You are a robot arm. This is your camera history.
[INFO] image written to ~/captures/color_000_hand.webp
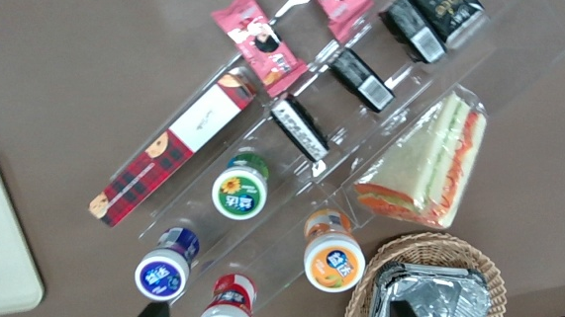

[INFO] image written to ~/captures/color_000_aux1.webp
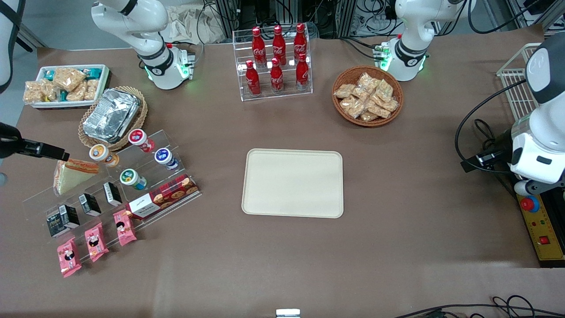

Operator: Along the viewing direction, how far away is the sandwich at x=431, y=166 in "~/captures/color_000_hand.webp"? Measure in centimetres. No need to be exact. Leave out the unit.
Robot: 32
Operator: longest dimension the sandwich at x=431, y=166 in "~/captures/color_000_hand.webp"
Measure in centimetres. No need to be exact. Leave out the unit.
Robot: 14
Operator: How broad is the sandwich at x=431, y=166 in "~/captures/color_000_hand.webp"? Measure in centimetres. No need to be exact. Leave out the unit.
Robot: 8
